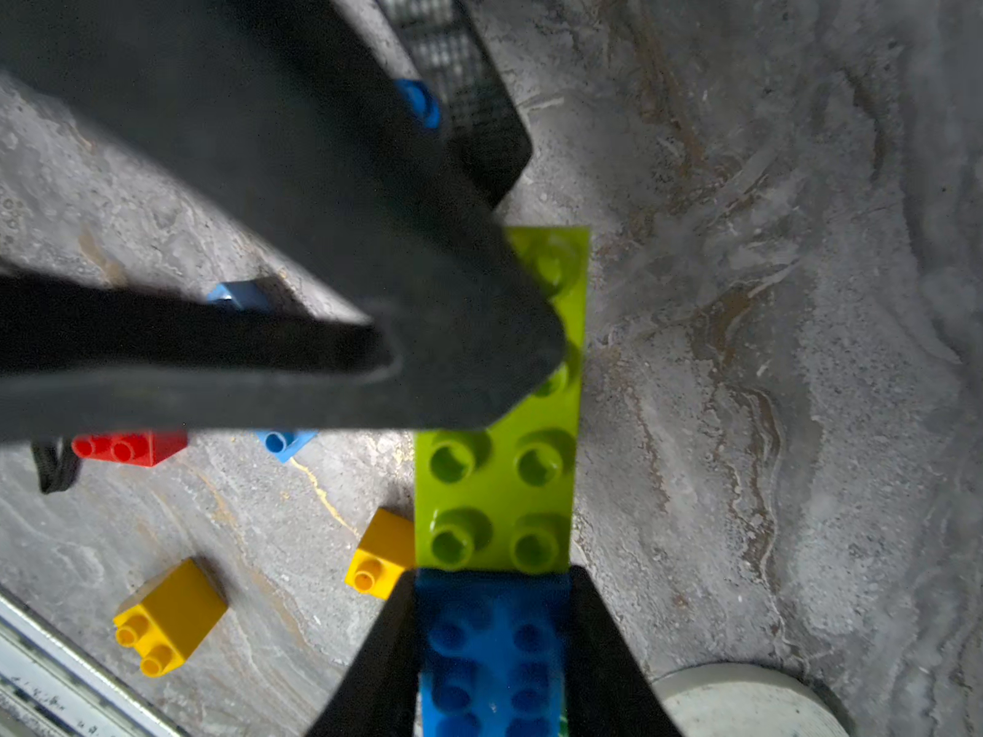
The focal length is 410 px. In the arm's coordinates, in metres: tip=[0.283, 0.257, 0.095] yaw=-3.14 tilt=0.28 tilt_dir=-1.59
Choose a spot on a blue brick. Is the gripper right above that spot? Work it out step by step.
Blue brick: at (493, 620)
Where the gripper would land: (495, 596)
Gap right in the picture ≈ 0.000 m
Gap up in the picture ≈ 0.004 m
Picture right, in the arm's axes = (cos(yaw), sin(yaw)) = (cos(-3.14), sin(-3.14)) = (-1.000, -0.002)
Picture up, in the arm's axes = (-sin(yaw), cos(yaw)) = (0.002, -1.000)
Move = gap right × picture right + gap up × picture up = 0.000 × (-1.000, -0.002) + 0.004 × (0.002, -1.000) = (0.000, -0.004) m
Target = tip + move = (0.283, 0.257) + (0.000, -0.004) = (0.283, 0.253) m
Distance to move = √(0.000² + (-0.004)²) = 0.004 m
Lined up (within 0.02 m)? 0.004 < 0.02, so yes
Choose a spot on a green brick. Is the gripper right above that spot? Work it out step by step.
Green brick: at (496, 474)
Where the gripper would land: (495, 596)
Gap right in the picture ≈ 0.000 m
Gap up in the picture ≈ 0.033 m
Picture right, in the arm's axes = (cos(yaw), sin(yaw)) = (cos(-3.14), sin(-3.14)) = (-1.000, -0.002)
Picture up, in the arm's axes = (-sin(yaw), cos(yaw)) = (0.002, -1.000)
Move = gap right × picture right + gap up × picture up = 0.000 × (-1.000, -0.002) + 0.033 × (0.002, -1.000) = (0.000, -0.033) m
Target = tip + move = (0.283, 0.257) + (0.000, -0.033) = (0.283, 0.224) m
Distance to move = √(0.000² + (-0.033)²) = 0.033 m
Lined up (within 0.02 m)? 0.033 ≥ 0.02, so no
